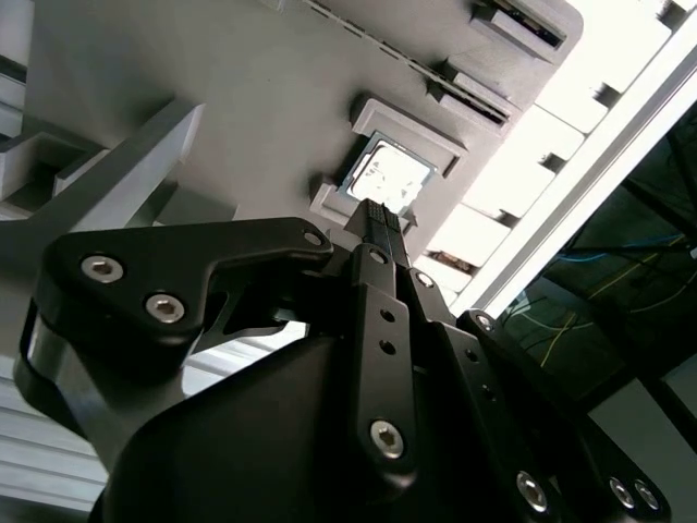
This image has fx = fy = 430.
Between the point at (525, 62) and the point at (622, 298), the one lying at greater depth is the point at (622, 298).
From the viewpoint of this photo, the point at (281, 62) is 198 millimeters away.
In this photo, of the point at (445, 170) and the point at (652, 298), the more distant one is the point at (652, 298).
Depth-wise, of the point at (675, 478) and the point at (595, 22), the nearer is the point at (595, 22).
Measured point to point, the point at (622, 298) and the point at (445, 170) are 1440 millimeters apart.
